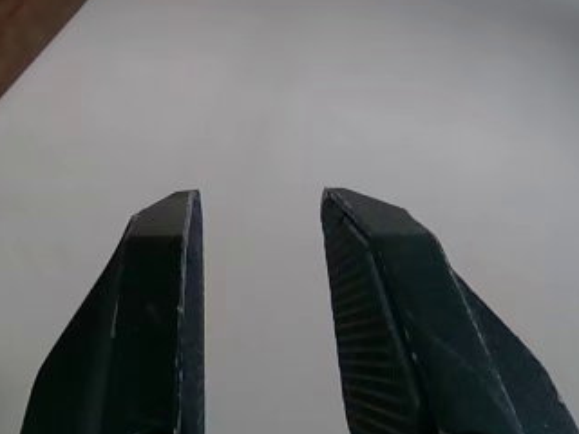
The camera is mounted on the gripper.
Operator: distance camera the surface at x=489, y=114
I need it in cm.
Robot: roughly 21.9 cm
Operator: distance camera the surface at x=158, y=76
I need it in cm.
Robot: roughly 21.3 cm
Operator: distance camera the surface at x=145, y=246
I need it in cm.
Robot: roughly 7.9 cm
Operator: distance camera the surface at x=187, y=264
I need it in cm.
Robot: roughly 7.7 cm
